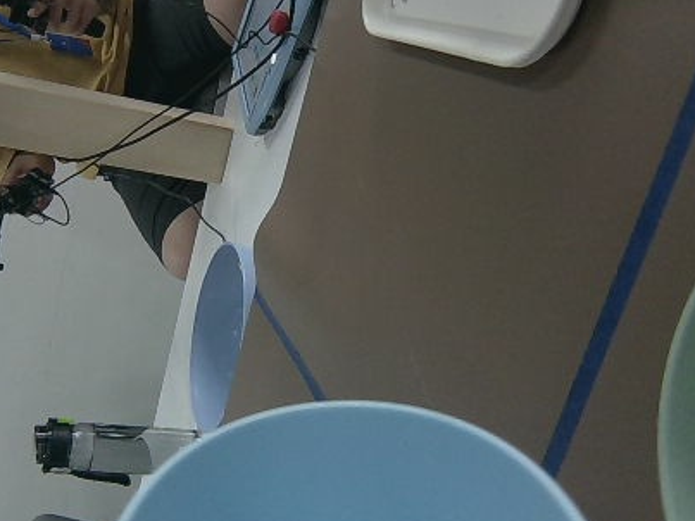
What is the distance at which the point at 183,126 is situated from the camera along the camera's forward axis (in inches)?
47.60

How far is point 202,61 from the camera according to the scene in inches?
56.71

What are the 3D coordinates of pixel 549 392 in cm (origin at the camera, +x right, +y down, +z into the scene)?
(8.1, 5.3, 33.3)

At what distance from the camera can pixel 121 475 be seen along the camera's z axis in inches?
43.99

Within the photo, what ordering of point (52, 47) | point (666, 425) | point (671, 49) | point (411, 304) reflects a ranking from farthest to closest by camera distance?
1. point (52, 47)
2. point (411, 304)
3. point (671, 49)
4. point (666, 425)

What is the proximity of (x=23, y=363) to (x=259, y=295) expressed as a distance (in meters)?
2.108

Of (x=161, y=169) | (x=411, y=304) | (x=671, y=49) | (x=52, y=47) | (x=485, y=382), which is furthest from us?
(x=52, y=47)

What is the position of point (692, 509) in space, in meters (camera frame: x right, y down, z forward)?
(0.082, 0.059, 0.198)

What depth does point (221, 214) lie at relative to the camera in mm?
1234

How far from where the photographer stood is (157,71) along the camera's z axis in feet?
4.965

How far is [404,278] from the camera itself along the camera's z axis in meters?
0.455

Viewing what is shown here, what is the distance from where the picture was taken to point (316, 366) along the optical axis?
1.815 feet

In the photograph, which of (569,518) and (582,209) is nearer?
(569,518)

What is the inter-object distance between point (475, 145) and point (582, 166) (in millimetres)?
83

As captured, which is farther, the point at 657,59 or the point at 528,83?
the point at 528,83

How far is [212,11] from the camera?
4.350 feet

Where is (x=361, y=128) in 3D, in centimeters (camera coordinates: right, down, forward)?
(0.9, -8.8, 53.7)

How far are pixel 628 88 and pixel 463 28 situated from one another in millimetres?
132

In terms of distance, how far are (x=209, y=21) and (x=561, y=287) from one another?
1160mm

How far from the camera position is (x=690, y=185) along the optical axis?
28.2cm

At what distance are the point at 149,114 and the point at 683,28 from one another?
100.0cm

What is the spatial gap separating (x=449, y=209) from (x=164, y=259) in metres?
1.099

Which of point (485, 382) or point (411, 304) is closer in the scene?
point (485, 382)
